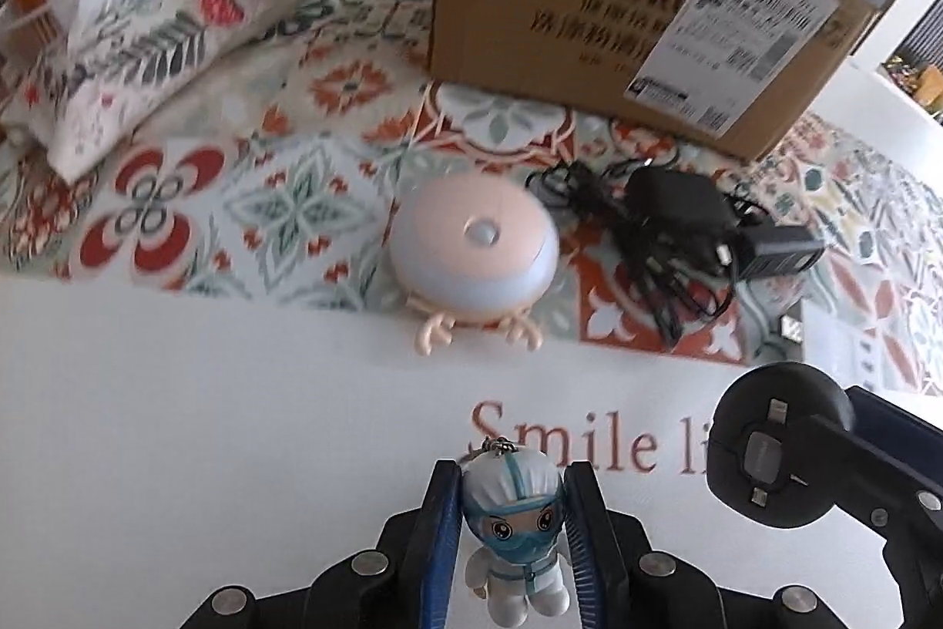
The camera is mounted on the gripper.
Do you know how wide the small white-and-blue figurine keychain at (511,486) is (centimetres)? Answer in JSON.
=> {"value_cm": 2.1}
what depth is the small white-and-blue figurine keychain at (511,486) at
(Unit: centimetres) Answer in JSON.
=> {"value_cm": 10.8}
